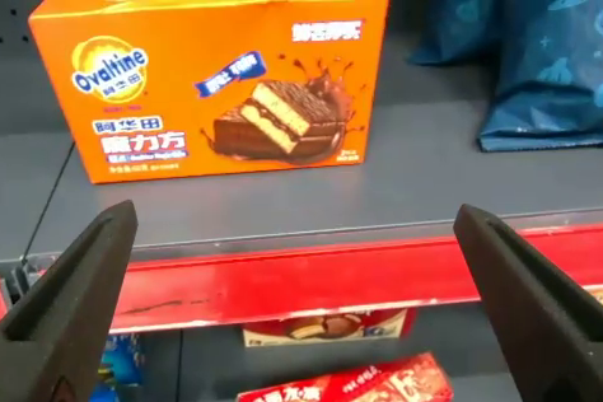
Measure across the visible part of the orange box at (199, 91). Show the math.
Actual size ~ 17.0 cm
Opposite edges: (56, 91), (373, 91)
Size in the image = 373 - 56 = 317 px
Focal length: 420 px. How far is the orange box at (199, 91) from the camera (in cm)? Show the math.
Depth = focal length * actual size / size in the image = 420 * 17.0 / 317 = 22.5 cm
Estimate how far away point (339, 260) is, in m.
0.221
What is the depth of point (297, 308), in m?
0.233
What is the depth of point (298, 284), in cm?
22.6
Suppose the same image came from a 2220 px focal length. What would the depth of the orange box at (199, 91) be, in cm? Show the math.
Depth = focal length * actual size / size in the image = 2220 * 17.0 / 317 = 119.1 cm
